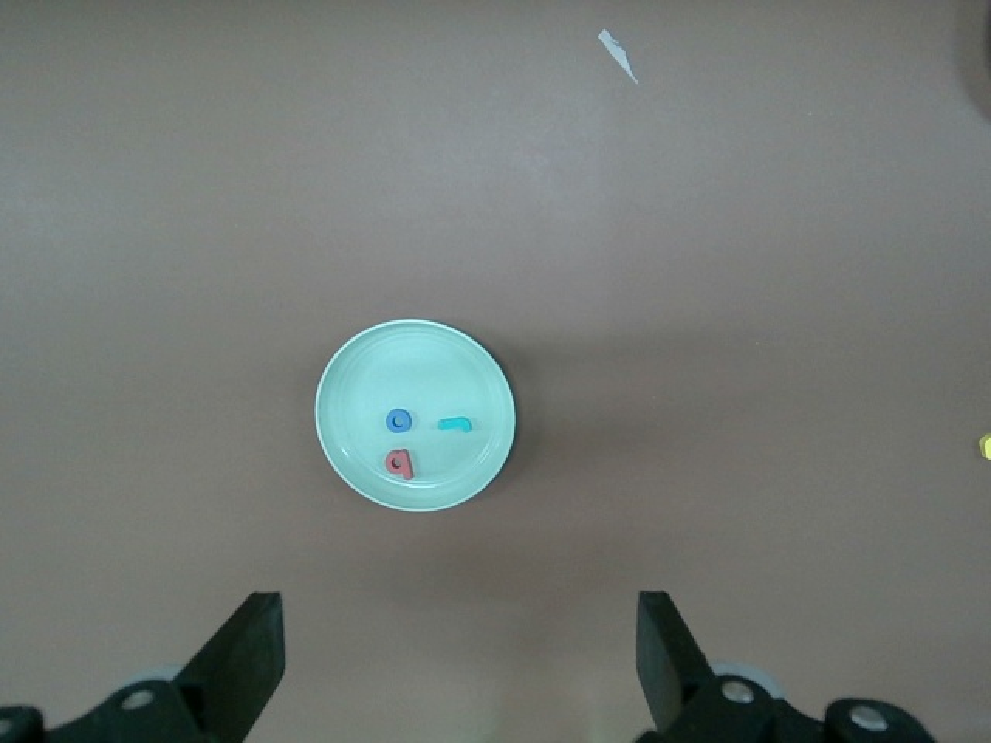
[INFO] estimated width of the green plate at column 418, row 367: 20 cm.
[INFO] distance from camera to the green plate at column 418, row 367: 60 cm.
